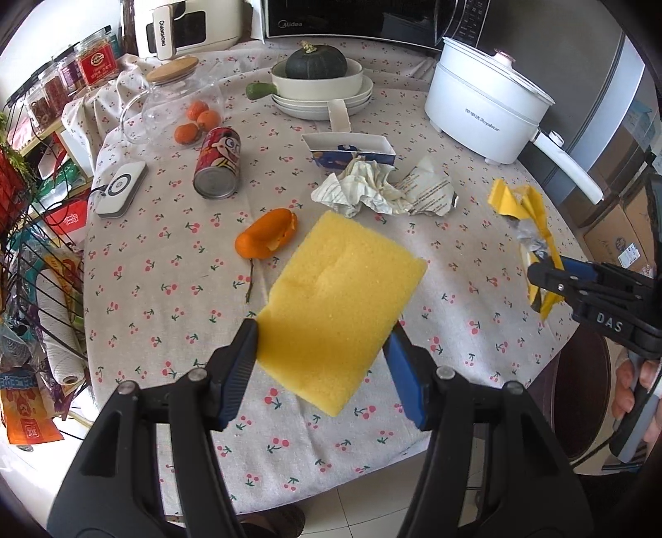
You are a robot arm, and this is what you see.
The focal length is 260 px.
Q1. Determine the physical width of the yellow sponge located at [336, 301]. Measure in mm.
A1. ~57 mm

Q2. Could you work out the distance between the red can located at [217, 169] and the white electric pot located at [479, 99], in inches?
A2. ~15.2 in

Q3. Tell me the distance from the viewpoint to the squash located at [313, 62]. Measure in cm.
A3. ~29.7 cm

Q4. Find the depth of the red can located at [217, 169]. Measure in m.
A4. ~0.240 m

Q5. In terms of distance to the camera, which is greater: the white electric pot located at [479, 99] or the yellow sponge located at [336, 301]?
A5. the white electric pot

